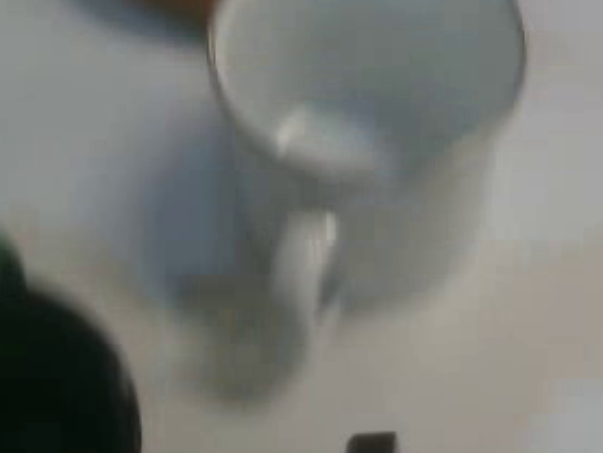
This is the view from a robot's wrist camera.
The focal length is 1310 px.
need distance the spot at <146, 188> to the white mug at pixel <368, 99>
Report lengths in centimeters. I get 7.5 cm.
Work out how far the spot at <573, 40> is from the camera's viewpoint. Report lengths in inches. The spot at <573, 40> sits about 17.7 in away.
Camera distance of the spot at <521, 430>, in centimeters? I'd say 37.8 cm.
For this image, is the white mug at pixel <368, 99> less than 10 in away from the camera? No.
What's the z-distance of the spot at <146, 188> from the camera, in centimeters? Maybe 41.9 cm.
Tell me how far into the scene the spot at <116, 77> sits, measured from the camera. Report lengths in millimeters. The spot at <116, 77> sits about 440 mm away.
